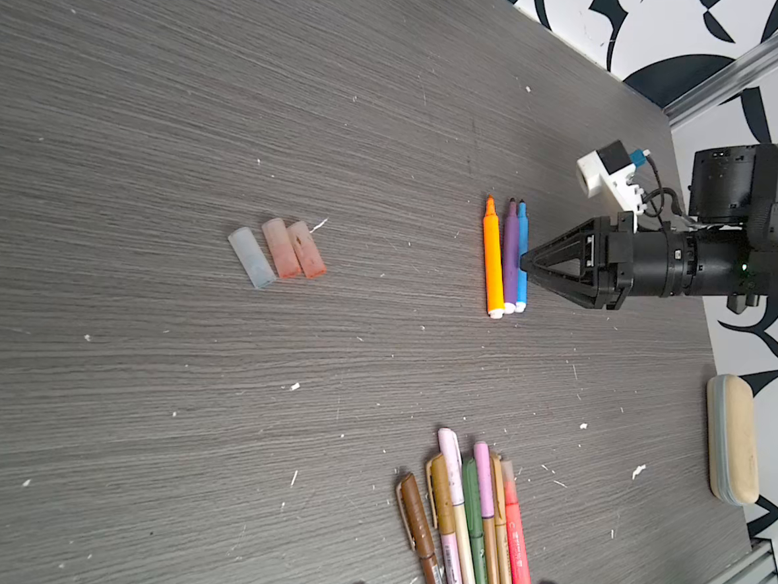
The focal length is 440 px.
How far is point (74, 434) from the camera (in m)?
0.23
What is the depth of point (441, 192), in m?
0.43
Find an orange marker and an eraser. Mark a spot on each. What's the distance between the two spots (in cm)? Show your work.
Orange marker: pixel (491, 215), depth ≈ 44.7 cm
Eraser: pixel (245, 245), depth ≈ 29.2 cm
Offset across the image ≈ 19.0 cm
Depth offset = 44.7 - 29.2 = 15.5 cm
Distance = √(offset across the image² + depth offset²) = √(19.0² + 15.5²) = 24.5 cm
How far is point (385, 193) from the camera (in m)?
0.39
